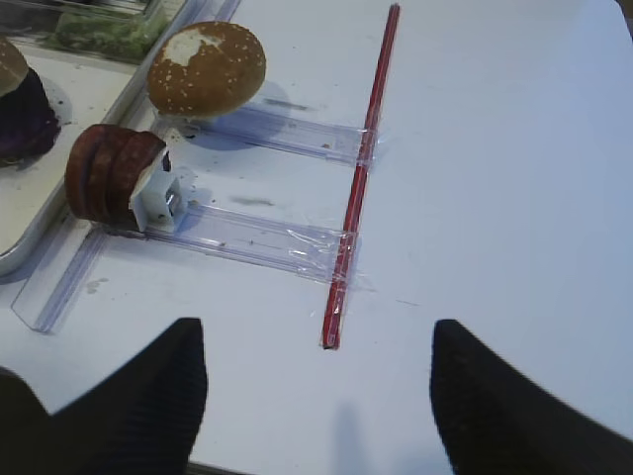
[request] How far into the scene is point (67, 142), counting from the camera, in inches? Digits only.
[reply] 14.5
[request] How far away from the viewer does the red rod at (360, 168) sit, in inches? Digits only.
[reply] 15.2
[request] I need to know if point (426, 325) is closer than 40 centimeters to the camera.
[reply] Yes
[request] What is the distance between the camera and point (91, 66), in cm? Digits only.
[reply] 42.1
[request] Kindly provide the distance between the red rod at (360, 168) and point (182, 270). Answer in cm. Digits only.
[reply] 15.9
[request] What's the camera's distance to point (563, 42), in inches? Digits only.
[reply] 20.3
